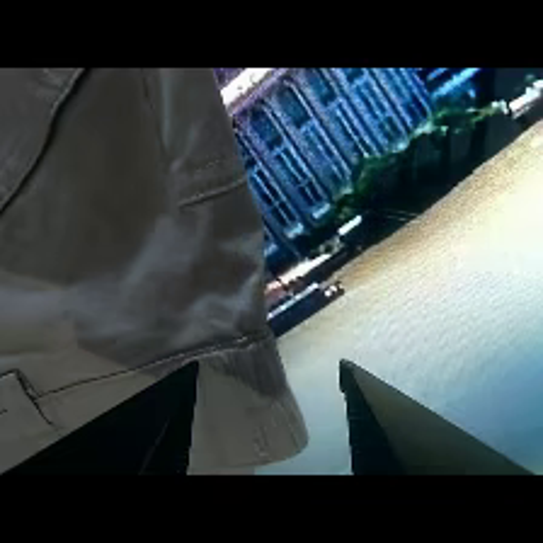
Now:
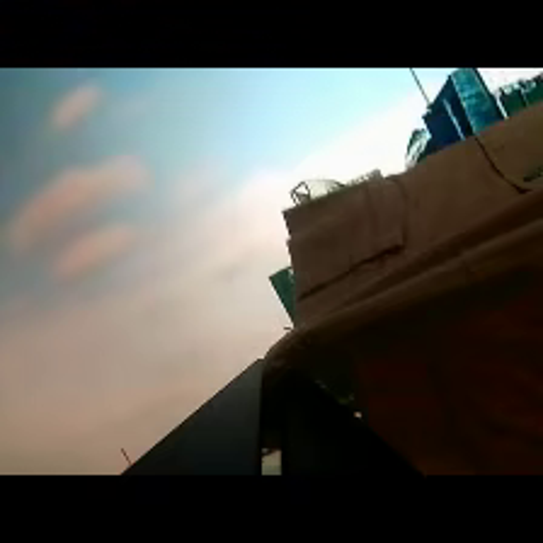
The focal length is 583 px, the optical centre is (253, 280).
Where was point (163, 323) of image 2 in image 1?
out of view
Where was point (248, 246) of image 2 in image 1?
out of view
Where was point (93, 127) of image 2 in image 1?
out of view
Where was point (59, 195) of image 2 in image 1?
out of view
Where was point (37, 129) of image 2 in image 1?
out of view
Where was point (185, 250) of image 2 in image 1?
out of view
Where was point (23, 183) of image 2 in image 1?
out of view
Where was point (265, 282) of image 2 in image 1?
out of view
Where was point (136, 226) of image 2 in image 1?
out of view
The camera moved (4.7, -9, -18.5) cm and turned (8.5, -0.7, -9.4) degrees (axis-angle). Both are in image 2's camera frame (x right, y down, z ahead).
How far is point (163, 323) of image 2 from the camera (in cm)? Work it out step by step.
Match in image 1: out of view, so can't triangulate
Depth by eye ≈ 34.6 cm
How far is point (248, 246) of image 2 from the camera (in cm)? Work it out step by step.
Match in image 1: out of view, so can't triangulate
Depth by eye ≈ 32.4 cm
